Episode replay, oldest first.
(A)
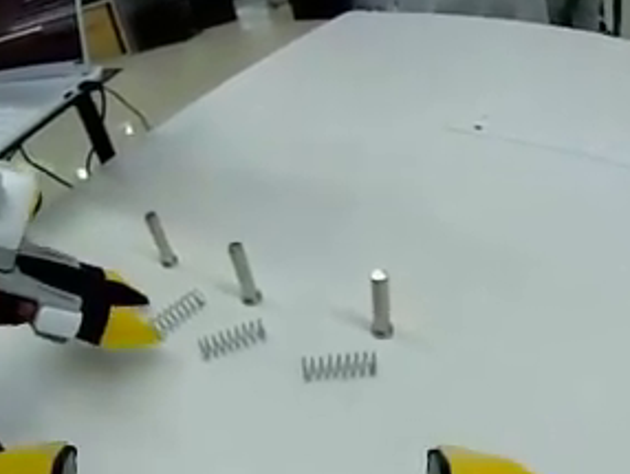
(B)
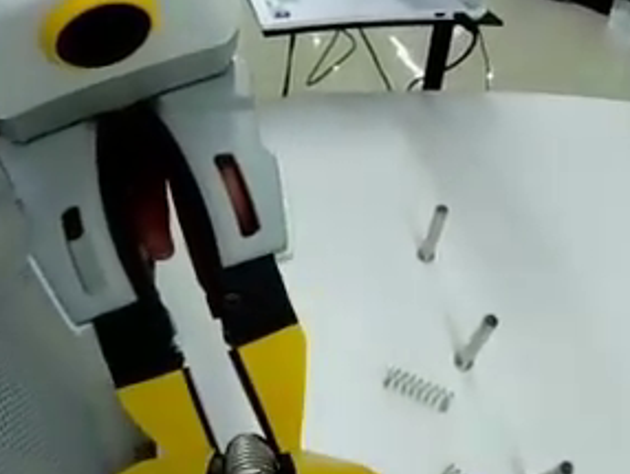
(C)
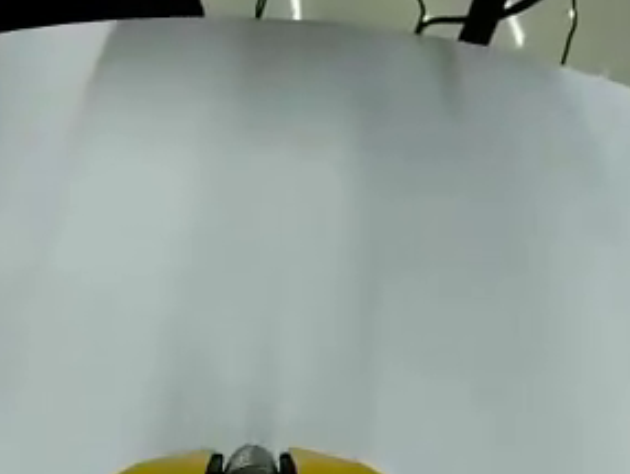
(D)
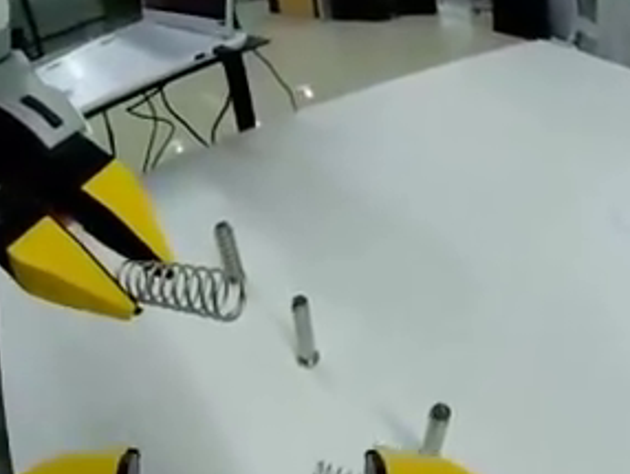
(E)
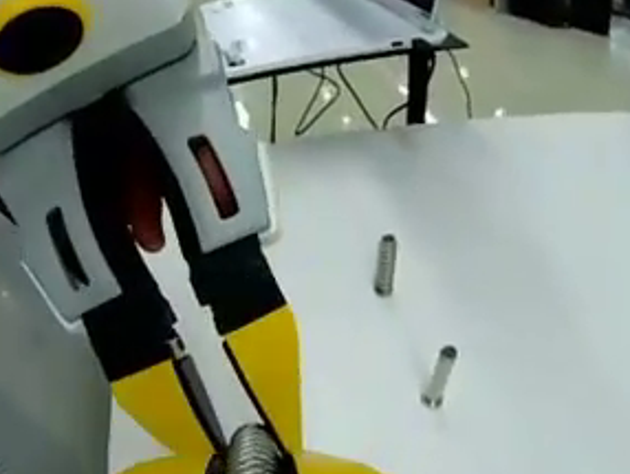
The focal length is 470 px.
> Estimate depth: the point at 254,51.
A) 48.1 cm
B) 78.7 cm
A
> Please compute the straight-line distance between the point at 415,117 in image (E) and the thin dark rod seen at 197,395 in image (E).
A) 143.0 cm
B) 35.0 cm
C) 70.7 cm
C
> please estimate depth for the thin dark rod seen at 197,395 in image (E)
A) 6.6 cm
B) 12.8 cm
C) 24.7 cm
B
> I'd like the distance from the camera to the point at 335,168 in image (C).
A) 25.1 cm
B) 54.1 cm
A
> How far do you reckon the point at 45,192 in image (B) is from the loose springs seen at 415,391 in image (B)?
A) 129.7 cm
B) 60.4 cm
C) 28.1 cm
C
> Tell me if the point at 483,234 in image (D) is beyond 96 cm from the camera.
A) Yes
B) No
B
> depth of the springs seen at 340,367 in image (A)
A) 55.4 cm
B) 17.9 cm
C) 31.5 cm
C
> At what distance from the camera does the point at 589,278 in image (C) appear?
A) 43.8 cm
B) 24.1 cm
B
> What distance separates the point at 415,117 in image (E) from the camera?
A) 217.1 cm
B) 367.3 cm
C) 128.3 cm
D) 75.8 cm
D
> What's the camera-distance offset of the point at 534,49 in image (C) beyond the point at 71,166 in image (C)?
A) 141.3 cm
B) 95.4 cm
A
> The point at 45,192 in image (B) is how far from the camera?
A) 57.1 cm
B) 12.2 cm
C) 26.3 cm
B
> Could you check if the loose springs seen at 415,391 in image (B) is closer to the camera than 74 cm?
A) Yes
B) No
A
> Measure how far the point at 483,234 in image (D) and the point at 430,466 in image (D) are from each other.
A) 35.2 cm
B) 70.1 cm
A
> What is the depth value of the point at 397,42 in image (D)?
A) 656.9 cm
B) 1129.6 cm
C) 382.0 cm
C
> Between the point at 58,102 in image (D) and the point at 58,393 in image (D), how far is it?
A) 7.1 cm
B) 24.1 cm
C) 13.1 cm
B
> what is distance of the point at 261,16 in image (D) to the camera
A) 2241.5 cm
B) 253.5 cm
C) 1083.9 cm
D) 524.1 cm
D
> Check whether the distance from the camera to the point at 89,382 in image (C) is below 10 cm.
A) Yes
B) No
B
